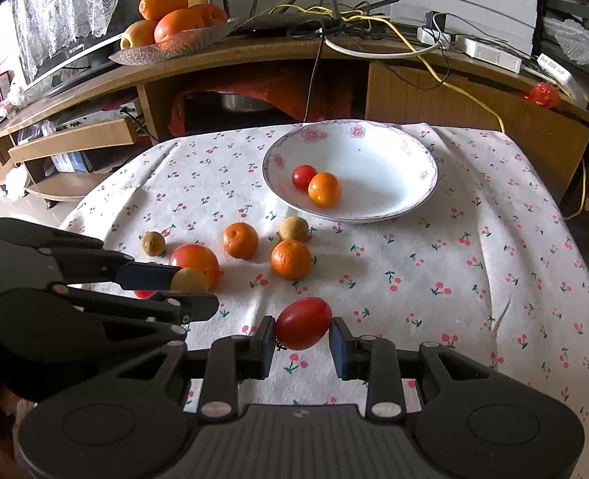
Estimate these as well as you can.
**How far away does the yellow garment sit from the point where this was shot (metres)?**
I can't answer that: there isn't a yellow garment in the photo.

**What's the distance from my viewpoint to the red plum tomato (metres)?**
0.128 m

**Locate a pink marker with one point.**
I can't see the pink marker here.

